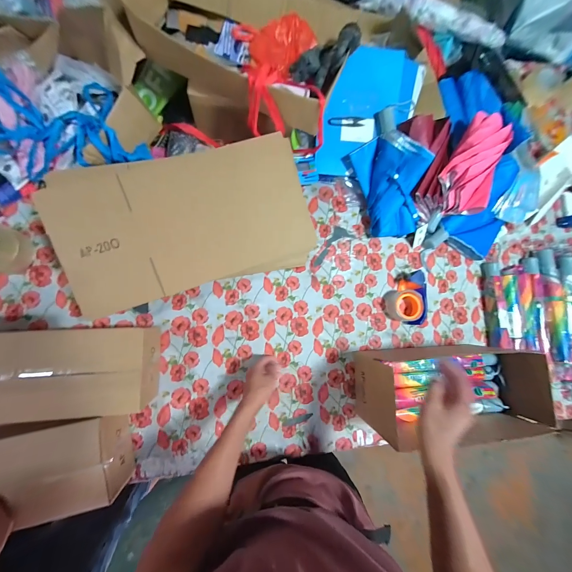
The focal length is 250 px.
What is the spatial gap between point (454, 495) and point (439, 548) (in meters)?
0.073

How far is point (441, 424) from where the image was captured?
39.0 cm

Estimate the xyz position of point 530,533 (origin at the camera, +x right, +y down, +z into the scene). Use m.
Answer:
(1.299, 1.314, 1.334)

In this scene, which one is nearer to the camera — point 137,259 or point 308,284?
point 137,259

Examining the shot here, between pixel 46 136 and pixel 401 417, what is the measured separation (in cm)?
102.9

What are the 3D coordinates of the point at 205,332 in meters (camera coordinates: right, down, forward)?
(-0.204, 0.119, 0.642)

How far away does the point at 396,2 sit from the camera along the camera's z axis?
0.755 metres

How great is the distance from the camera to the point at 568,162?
795 millimetres

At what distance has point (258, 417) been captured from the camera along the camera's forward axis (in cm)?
63.2

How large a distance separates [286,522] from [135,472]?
0.433m

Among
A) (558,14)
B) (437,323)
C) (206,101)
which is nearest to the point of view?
(206,101)

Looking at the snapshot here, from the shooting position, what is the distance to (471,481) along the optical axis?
52.46 inches

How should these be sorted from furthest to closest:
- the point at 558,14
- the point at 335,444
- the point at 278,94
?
the point at 558,14
the point at 335,444
the point at 278,94

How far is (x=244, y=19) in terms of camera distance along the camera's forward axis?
565 millimetres

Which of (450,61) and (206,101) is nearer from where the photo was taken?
(206,101)

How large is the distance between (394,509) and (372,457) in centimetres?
23.1

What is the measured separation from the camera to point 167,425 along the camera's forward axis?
1.973 feet

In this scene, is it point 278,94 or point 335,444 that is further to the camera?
point 335,444

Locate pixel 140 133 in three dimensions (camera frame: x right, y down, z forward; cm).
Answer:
(-32.8, -34.6, 56.9)

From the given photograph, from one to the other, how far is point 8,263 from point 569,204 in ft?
5.214

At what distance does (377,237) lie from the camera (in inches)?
28.26

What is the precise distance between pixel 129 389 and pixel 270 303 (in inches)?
14.27

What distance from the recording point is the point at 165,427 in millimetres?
601
